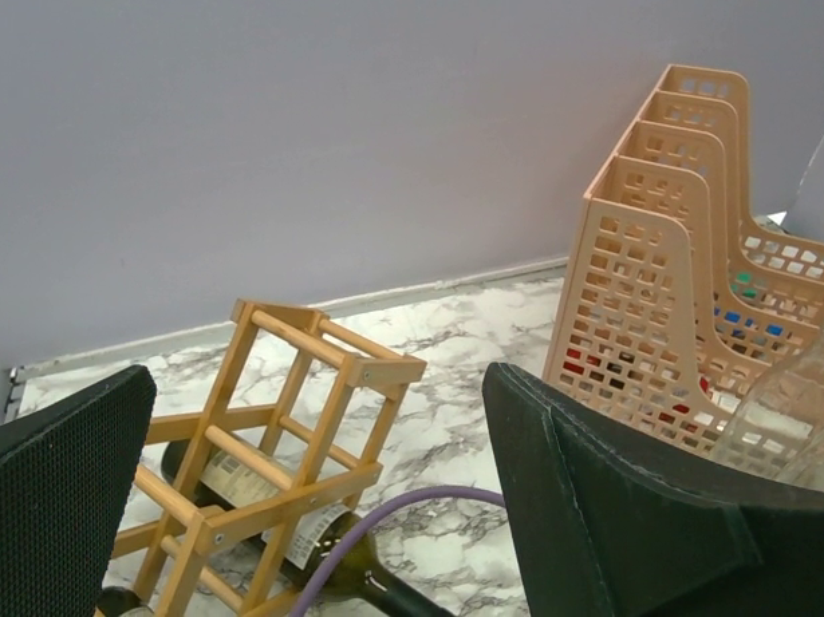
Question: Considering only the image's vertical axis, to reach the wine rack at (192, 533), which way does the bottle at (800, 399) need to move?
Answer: down

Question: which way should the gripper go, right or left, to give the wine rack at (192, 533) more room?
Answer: right

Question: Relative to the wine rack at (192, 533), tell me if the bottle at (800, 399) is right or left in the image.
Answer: right

